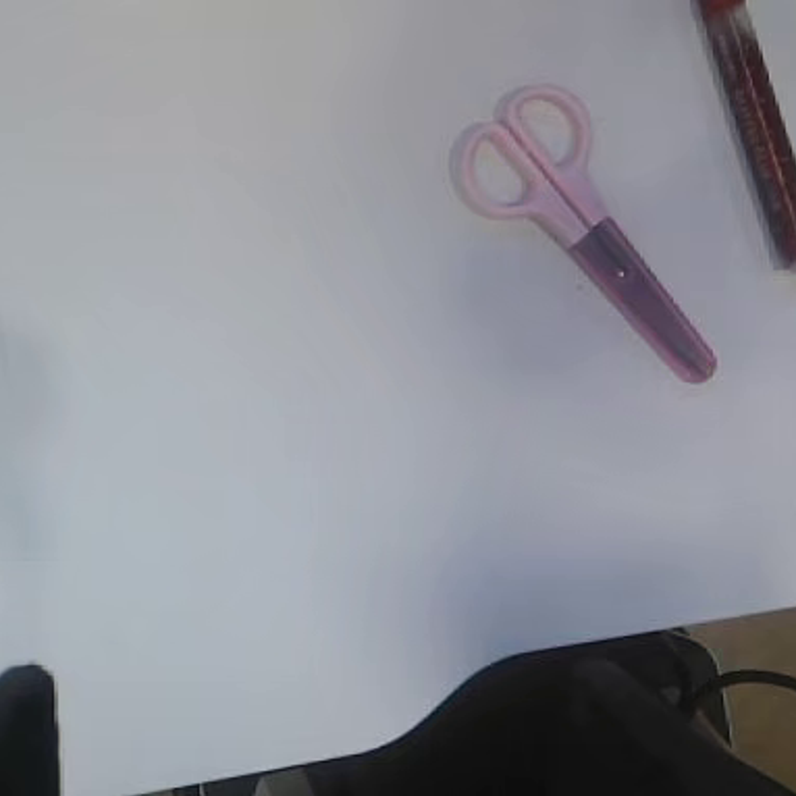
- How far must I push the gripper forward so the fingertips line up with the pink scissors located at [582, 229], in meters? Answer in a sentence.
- To be level with the pink scissors located at [582, 229], the gripper must still advance 0.278m.
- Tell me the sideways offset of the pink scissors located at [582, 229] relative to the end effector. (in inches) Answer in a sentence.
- Laterally, the pink scissors located at [582, 229] lies away from the gripper tips by 4.0in to the right.
